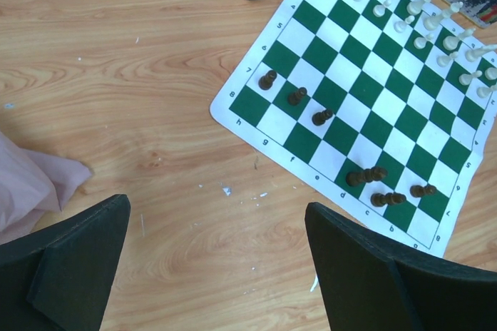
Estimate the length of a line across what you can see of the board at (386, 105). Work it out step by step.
Real span ≈ 33.7 cm
Edge pixels: (268, 22), (476, 168)
Span in the image = √((476 - 268)² + (168 - 22)²) = 254 px
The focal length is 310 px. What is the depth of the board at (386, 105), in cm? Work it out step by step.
Depth = focal length · real span / span in the image = 310 · 33.7 / 254 = 41.1 cm
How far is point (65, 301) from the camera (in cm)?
9.0
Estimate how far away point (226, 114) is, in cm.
34.5
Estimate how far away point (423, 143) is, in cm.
39.7
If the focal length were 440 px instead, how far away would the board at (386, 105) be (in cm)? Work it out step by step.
Depth = focal length · real span / span in the image = 440 · 33.7 / 254 = 58.4 cm
